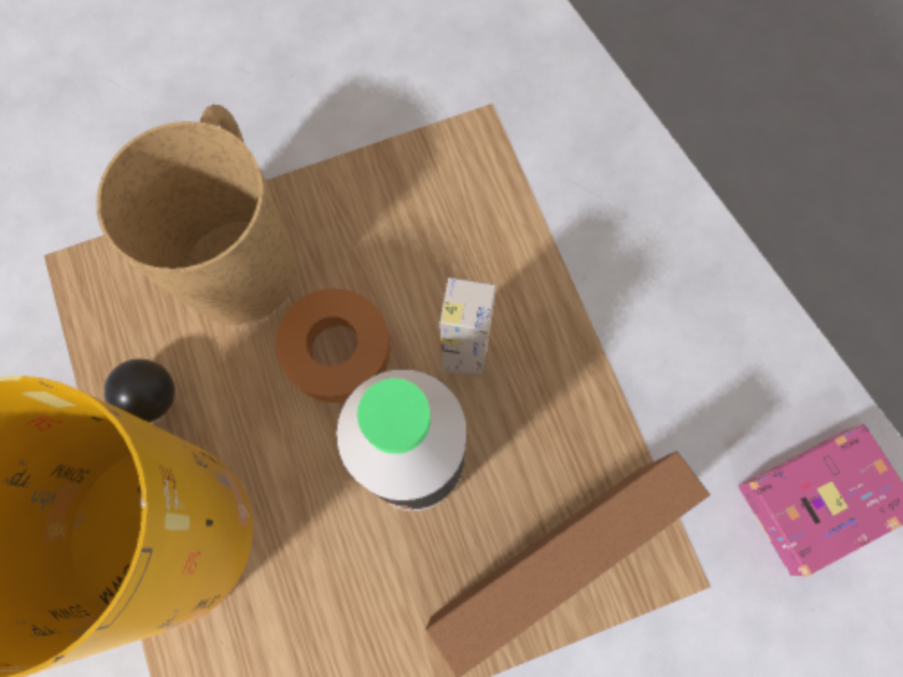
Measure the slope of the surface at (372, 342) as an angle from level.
0 deg

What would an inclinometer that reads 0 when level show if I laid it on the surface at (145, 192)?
87 deg

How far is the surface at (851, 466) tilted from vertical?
90 deg

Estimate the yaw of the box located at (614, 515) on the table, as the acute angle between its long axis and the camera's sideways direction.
34 deg

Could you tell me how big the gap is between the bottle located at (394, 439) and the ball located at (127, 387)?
5 inches

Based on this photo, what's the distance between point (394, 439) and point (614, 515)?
5 inches

